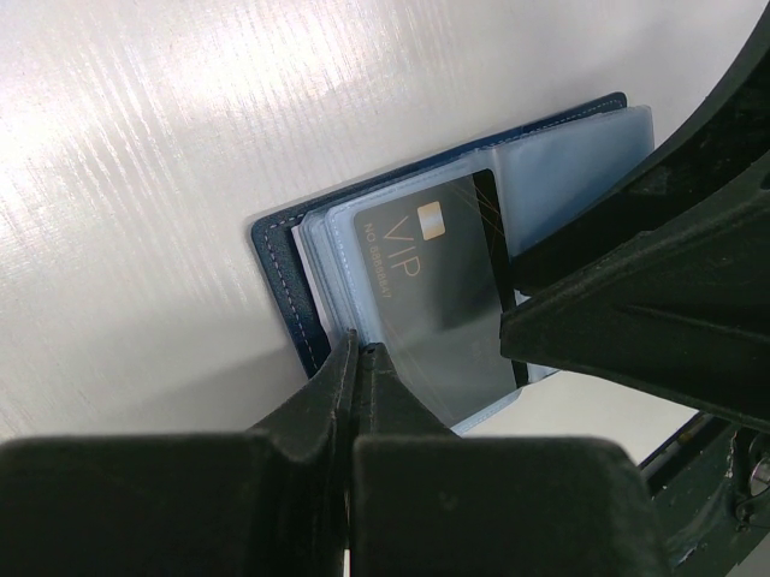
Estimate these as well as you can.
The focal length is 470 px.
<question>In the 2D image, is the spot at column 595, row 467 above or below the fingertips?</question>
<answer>The spot at column 595, row 467 appears below the fingertips in the 2D image.</answer>
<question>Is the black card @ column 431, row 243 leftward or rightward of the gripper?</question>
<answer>Right, I think.</answer>
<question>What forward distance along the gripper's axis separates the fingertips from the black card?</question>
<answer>Around 2.8 centimetres forward.</answer>
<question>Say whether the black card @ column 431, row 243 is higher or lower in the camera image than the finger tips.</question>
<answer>In the camera image, the black card @ column 431, row 243 appears higher than the finger tips.</answer>
